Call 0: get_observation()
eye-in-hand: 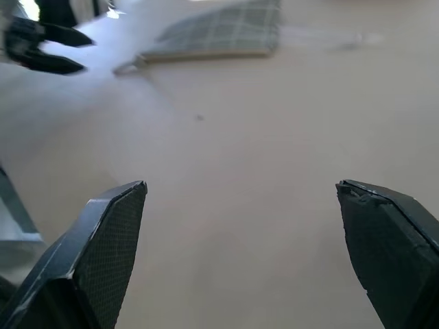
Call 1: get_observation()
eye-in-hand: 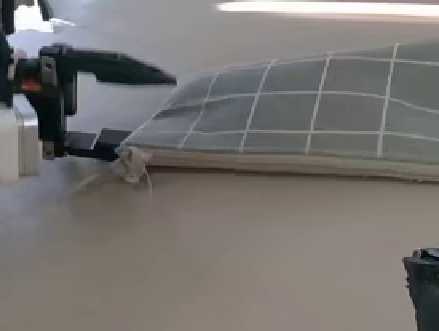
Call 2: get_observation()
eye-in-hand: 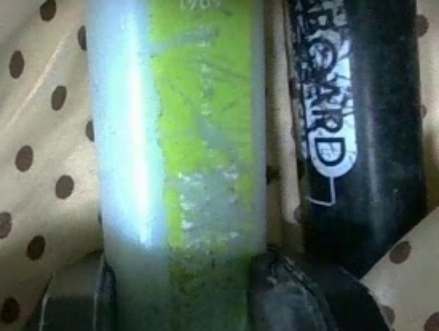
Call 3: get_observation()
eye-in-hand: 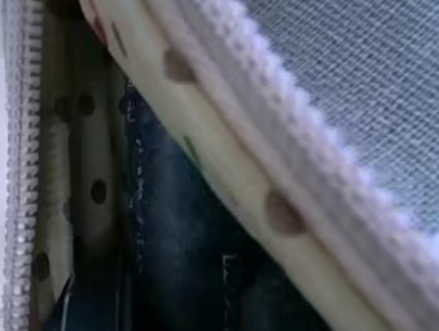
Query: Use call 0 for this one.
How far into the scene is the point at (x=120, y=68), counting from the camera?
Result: Depth: 16.0 inches.
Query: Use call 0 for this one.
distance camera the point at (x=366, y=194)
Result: That's 3.2 inches.
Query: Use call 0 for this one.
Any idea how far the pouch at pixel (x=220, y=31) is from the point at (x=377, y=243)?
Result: approx 15.3 inches
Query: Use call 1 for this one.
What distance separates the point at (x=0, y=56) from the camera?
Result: The camera is 14.2 inches from the point at (x=0, y=56).
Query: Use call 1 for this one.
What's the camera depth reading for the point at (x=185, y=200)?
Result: 14.8 inches or so.
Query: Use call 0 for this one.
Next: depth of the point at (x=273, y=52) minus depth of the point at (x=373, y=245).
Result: Close to 10.2 inches.
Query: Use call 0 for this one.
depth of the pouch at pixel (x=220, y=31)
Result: Looks like 15.4 inches.
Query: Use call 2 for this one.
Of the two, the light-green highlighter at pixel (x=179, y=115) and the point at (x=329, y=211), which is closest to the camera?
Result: That would be the light-green highlighter at pixel (x=179, y=115).
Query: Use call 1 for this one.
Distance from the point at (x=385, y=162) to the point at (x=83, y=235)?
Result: Roughly 6.9 inches in a straight line.
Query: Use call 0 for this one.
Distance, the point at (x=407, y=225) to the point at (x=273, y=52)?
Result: Around 12.3 inches.
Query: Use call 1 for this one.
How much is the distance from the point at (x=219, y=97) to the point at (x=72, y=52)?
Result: Approximately 4.2 inches.
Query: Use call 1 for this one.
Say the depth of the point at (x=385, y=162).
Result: 14.2 inches or so.
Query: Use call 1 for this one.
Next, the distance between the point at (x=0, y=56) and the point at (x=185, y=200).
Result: Straight line: 5.4 inches.
